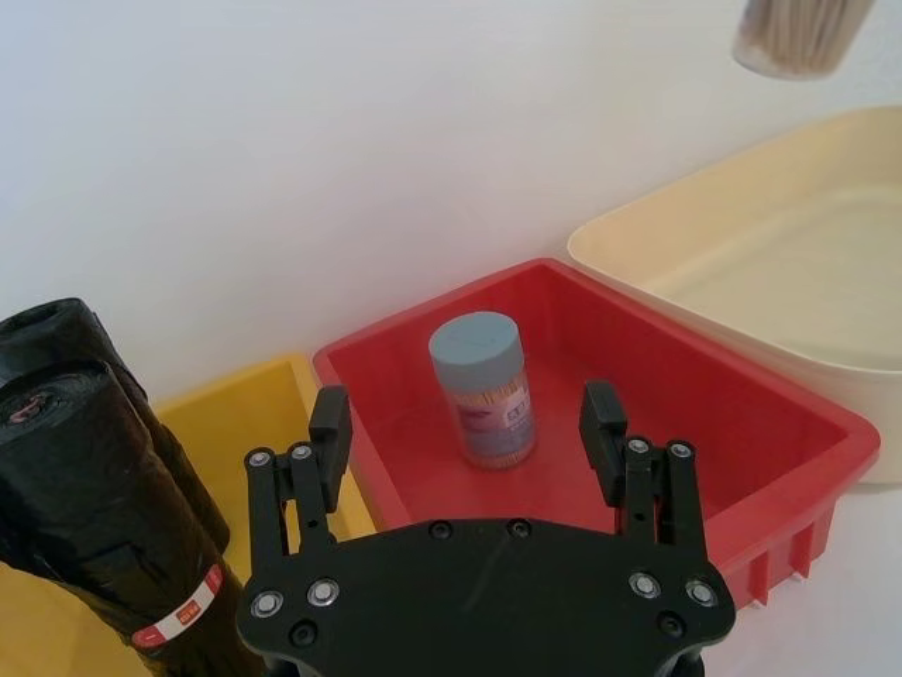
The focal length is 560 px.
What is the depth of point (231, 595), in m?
0.23
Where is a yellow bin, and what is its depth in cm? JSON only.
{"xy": [255, 408], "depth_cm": 35.8}
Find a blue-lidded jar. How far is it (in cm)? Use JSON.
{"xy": [474, 349], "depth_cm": 29.9}
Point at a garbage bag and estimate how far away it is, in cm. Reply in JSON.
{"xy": [92, 504], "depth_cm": 17.4}
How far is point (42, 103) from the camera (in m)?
0.28
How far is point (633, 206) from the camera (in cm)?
43.1
